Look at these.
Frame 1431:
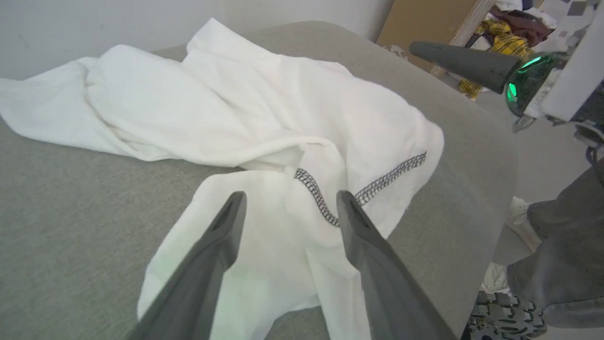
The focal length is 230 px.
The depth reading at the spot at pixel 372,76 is 36.1 centimeters.
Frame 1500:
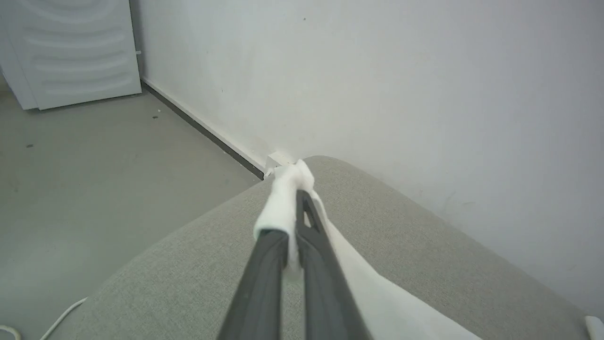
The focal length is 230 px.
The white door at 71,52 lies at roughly 94.9 centimeters from the camera.
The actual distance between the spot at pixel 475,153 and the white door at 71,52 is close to 150.4 centimeters.
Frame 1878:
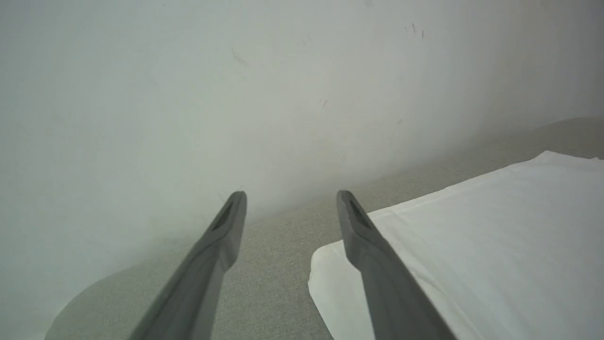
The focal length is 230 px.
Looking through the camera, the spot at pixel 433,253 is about 27.1 centimeters away.
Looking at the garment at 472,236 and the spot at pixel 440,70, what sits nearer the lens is the garment at 472,236.
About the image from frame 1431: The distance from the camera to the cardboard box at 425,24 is 81.9 centimeters.
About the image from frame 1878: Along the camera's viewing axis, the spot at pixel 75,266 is 46.9 centimeters out.
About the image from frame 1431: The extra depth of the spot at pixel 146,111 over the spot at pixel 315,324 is 5.6 centimeters.
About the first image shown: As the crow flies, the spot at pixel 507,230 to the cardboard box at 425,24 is 73.7 centimeters.
